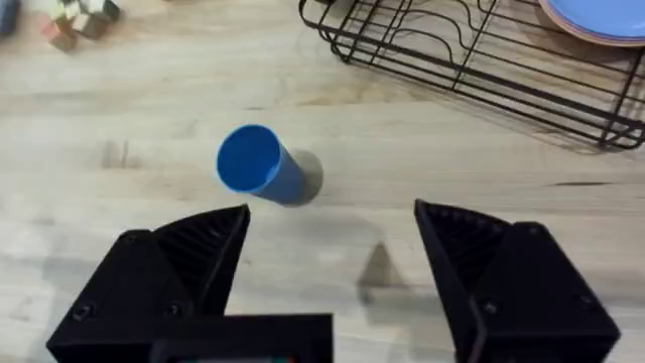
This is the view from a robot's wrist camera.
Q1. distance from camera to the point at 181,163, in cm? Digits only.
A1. 54

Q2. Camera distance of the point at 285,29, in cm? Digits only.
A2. 55

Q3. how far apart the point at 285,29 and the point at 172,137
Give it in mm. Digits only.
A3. 234

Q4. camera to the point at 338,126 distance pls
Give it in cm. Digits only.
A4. 48

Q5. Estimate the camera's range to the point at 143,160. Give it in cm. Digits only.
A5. 56

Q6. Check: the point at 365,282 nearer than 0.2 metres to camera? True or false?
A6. false

